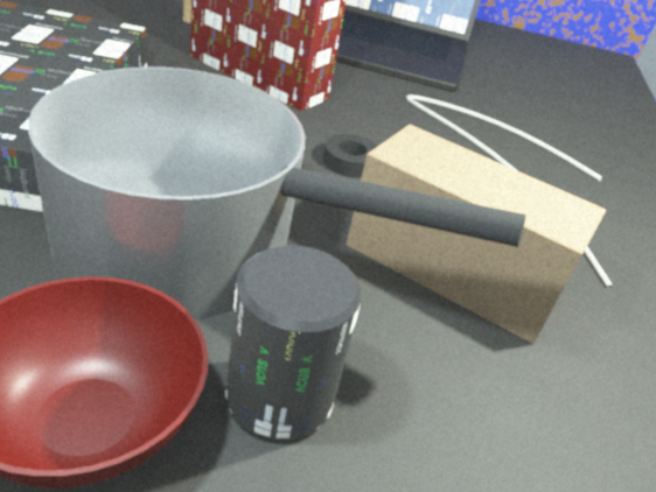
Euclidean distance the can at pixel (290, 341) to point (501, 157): 0.512 m
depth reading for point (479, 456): 0.420 m
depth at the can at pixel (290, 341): 0.342 m
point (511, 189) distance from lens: 0.511 m
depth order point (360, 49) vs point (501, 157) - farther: point (360, 49)
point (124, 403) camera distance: 0.404 m
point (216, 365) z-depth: 0.445 m
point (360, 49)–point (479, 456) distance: 0.686 m
